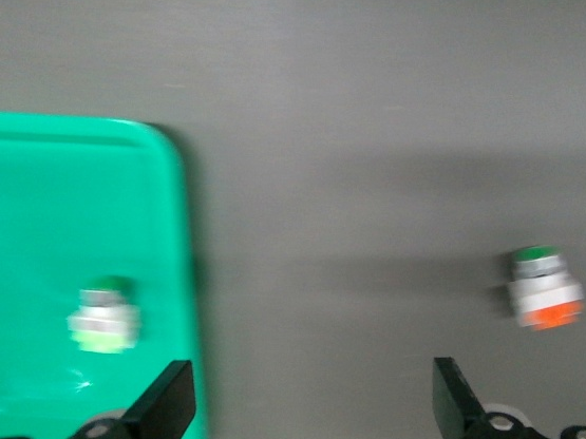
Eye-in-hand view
Straight-line range from the fingertips to the green tray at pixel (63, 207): 0.301m.
Straight-line range from the fingertips to the green block: 0.267m.
